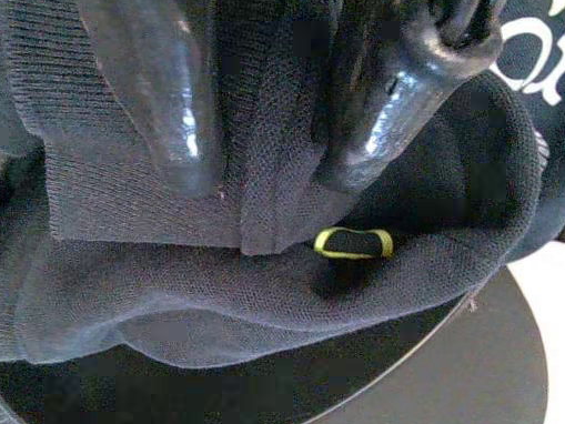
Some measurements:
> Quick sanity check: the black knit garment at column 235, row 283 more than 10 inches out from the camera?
no
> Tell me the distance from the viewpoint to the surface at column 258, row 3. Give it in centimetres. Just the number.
7.8
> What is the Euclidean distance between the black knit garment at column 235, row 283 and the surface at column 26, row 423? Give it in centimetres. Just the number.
13.1
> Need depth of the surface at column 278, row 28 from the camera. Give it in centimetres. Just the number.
8.0
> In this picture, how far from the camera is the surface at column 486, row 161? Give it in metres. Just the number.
0.128
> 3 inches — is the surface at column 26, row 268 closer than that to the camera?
no
